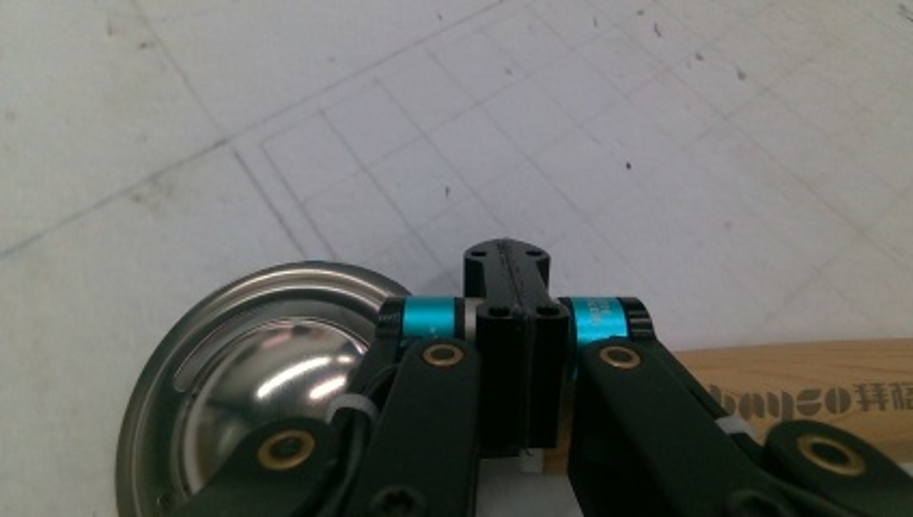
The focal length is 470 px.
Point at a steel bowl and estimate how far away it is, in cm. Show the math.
Pixel: (253, 378)
Endpoints: (117, 448), (388, 279)
Size in the image = sqrt((388 - 117)^2 + (448 - 279)^2) = 319 px
Actual size: about 6.8 cm
Distance from the camera = focal length * actual size / size in the image = 470 * 6.8 / 319 = 10.0 cm
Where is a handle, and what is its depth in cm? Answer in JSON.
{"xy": [795, 393], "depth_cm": 8.5}
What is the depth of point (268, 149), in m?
0.131
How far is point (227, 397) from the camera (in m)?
0.092
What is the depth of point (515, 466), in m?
0.089
